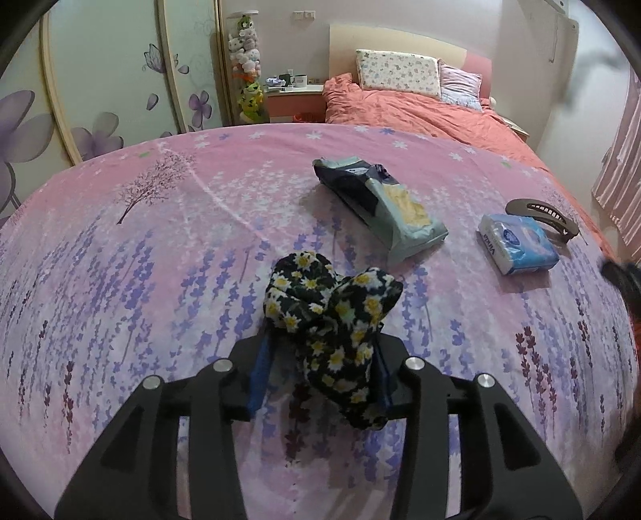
I want to know how far the spot at pixel 220,87 is from the camera. (in millimeters)
1441
If I'm looking through this camera, how far away is the spot at pixel 246,199, in millimeters?
192
Now find how far the spot at pixel 298,91 is from the spot at pixel 220,87. (in millimeters)
650
How far away from the viewer does the spot at pixel 298,91 sit, in millimeters?
1398
Camera-to-spot at pixel 142,356 range, in millimeters?
106
